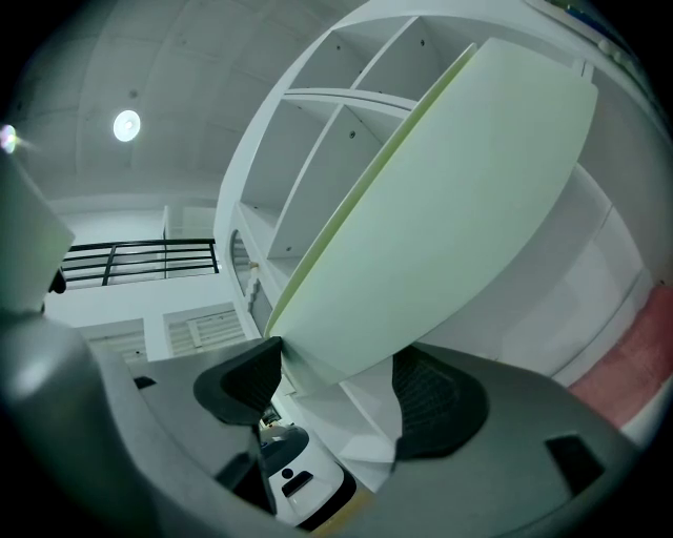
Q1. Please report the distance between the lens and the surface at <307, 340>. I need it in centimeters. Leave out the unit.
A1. 7.9

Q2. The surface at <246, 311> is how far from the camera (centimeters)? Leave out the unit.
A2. 50.8

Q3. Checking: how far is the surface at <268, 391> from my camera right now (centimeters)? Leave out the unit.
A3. 6.7

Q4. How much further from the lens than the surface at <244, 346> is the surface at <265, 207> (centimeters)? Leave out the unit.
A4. 51.7

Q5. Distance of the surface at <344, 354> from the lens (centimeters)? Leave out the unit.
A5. 6.7

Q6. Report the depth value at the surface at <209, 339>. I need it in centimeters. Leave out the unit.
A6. 201.0

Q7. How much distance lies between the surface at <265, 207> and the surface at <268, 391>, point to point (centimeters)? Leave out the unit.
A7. 64.9

